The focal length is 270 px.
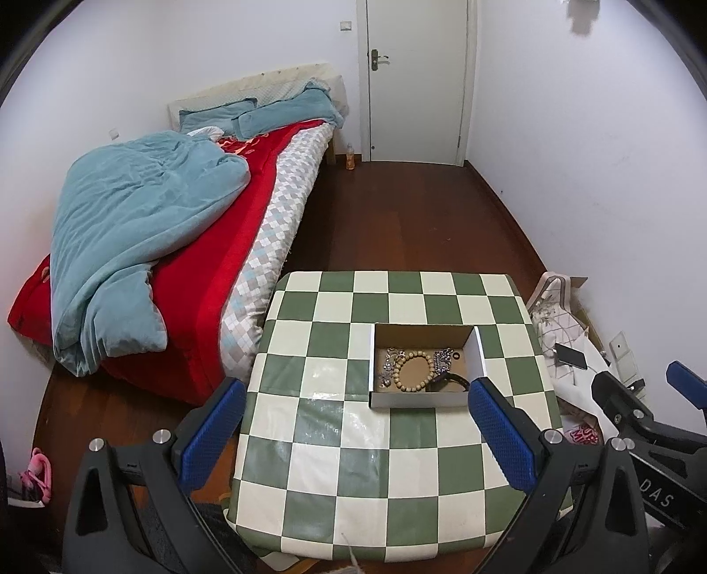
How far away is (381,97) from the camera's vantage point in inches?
64.74

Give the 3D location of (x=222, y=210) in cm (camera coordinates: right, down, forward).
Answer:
(-38.5, -25.8, 68.9)

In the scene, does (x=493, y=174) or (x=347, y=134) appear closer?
(x=493, y=174)

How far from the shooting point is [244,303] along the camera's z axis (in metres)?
0.53

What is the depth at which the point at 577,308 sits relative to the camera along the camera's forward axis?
782 millimetres

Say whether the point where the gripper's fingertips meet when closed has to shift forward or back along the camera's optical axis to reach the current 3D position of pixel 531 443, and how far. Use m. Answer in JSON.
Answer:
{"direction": "back", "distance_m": 0.067}

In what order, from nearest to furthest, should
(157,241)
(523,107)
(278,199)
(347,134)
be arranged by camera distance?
(157,241)
(278,199)
(523,107)
(347,134)

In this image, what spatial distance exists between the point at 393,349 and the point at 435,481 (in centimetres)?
23.4

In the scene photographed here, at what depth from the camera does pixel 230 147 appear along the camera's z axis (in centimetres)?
130.3

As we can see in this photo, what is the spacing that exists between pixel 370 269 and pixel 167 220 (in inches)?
34.05

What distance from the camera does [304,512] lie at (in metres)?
0.29

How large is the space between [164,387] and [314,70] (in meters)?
2.10

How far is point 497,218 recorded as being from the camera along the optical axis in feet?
4.98

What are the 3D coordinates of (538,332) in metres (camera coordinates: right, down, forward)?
(0.595, 0.106, 0.733)

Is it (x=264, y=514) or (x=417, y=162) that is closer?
(x=264, y=514)

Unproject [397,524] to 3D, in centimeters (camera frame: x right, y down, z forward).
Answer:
(5.6, 30.7, 27.2)

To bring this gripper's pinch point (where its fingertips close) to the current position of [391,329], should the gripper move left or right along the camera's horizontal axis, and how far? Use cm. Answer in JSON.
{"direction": "right", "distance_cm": 5.6}

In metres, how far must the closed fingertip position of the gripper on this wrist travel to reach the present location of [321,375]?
0.32

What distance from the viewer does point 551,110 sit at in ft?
2.55

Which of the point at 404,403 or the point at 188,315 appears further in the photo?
the point at 188,315

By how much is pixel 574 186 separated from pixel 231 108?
224.7cm

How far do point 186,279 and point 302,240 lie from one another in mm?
897

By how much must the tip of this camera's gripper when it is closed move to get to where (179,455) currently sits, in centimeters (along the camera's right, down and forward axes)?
(-5.3, 1.2, -7.2)

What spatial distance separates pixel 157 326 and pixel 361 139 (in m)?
2.08

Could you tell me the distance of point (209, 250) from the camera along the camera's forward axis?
589mm

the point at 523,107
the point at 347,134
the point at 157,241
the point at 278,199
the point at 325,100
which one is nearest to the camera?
the point at 157,241

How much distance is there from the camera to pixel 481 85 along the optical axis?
4.505ft
